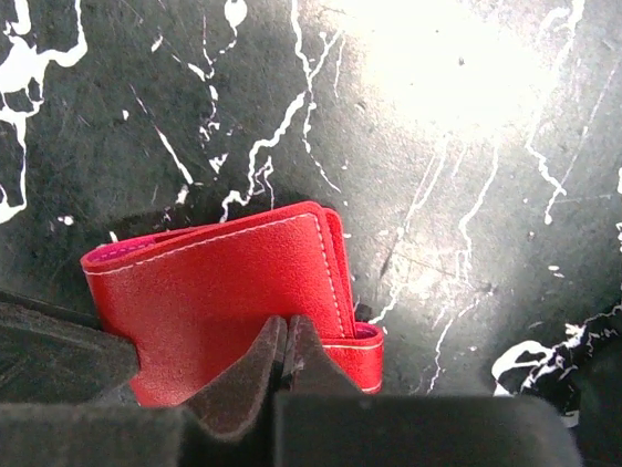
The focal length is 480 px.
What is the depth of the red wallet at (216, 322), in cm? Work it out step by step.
Actual size ≈ 7.0 cm
Edge pixels: (131, 341), (351, 294)
Apparent size = sqrt((351 - 131)^2 + (341 - 294)^2) = 225 px
Depth = focal length * actual size / apparent size = 480 * 7.0 / 225 = 14.9 cm
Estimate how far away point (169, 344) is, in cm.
14.9
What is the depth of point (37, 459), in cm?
3.1
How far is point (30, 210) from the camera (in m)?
0.15
